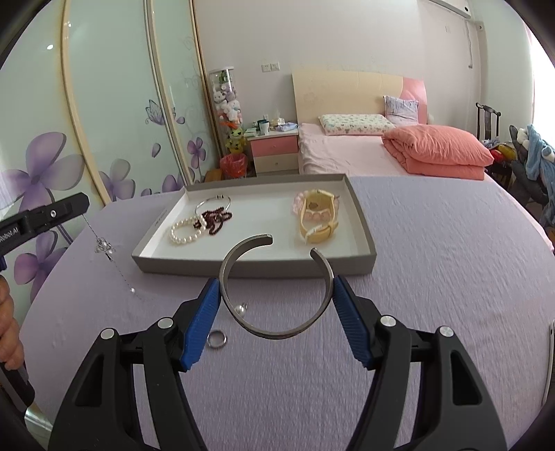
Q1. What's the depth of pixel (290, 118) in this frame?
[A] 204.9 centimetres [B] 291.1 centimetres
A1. A

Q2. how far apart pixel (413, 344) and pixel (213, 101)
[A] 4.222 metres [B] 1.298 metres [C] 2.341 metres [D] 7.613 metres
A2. C

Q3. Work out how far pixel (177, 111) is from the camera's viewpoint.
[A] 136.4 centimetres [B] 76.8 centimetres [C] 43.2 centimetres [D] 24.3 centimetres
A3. A

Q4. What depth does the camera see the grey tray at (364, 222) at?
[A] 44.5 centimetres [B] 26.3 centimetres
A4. B

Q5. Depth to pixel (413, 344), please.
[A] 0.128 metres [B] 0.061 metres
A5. B

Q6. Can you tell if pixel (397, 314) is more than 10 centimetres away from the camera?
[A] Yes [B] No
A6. A

